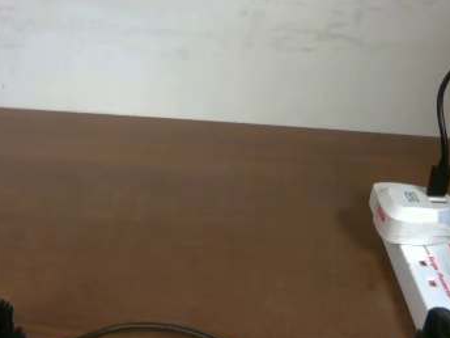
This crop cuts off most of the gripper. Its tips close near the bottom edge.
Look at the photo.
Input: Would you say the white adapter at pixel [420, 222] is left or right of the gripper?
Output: Right.
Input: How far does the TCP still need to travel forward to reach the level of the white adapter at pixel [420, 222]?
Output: 22.4 cm.
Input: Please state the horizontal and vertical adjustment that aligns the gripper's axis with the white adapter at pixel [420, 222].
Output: 16.2 cm right and 11.1 cm down.
